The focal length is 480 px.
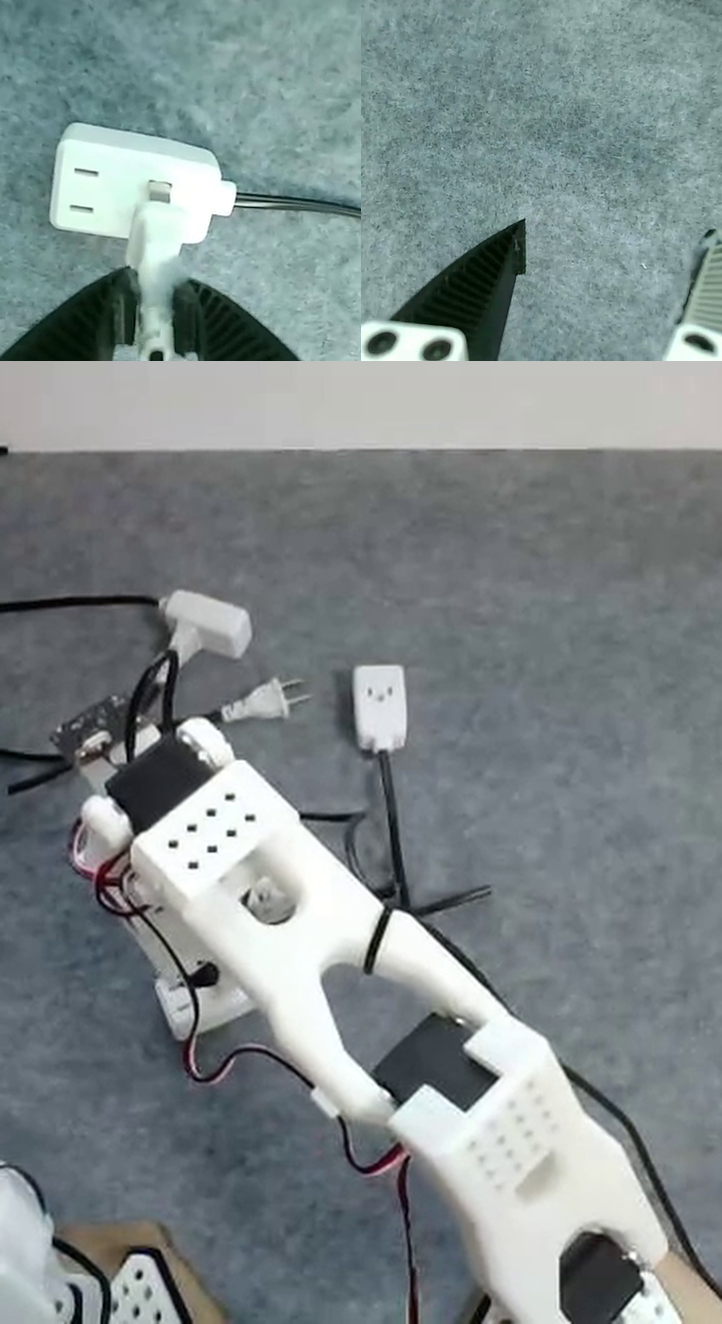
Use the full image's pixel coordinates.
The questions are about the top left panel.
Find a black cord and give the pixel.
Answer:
(317, 209)

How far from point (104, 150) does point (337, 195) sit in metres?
0.098

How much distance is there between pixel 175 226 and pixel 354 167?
0.091m

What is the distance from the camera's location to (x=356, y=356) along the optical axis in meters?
0.239

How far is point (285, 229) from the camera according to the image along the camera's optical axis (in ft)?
0.656

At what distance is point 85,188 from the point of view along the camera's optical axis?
0.529 ft

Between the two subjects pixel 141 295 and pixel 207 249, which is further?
pixel 207 249

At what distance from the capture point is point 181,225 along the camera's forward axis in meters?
0.137

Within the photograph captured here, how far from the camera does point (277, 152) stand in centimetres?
18.7

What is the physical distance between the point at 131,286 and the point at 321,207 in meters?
0.100

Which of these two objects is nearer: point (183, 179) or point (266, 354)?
point (266, 354)

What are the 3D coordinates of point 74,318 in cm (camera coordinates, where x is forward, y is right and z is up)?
(10.5, -2.3, -3.0)

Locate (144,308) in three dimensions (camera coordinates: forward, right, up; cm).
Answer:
(12.0, -0.9, -3.2)

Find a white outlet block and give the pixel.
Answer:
[104, 179]

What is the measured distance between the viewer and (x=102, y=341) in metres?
0.103

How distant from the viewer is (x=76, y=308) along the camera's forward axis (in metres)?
0.108

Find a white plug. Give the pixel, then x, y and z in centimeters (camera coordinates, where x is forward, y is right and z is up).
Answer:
(159,227), at (13.4, -0.6, -1.3)

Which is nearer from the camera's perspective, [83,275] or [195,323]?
[195,323]

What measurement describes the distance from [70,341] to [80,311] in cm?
1.0

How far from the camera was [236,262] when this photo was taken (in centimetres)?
20.7
